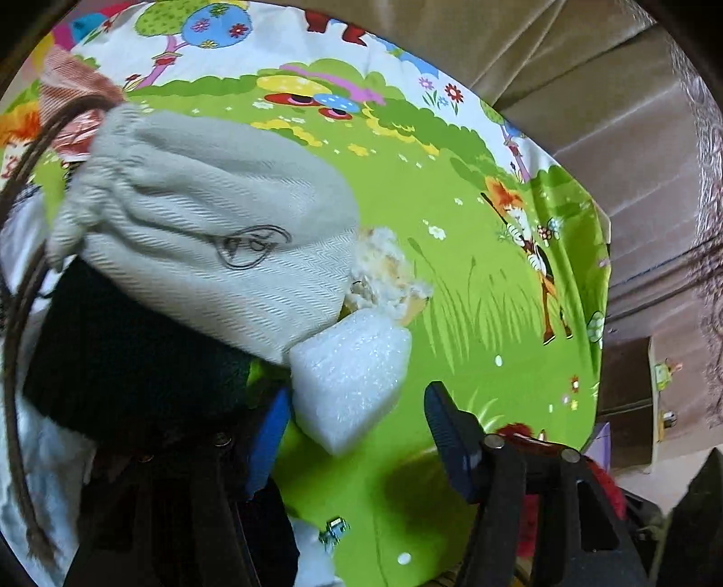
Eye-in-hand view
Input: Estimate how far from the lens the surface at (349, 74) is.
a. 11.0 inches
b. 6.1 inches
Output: a
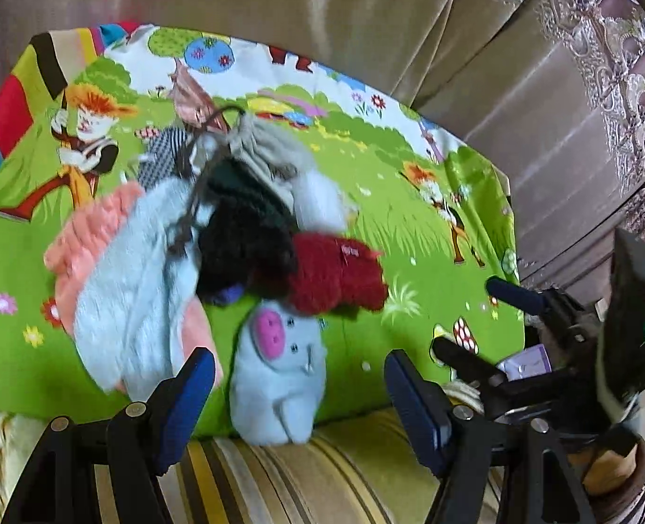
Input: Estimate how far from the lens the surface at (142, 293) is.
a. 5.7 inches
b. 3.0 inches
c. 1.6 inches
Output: a
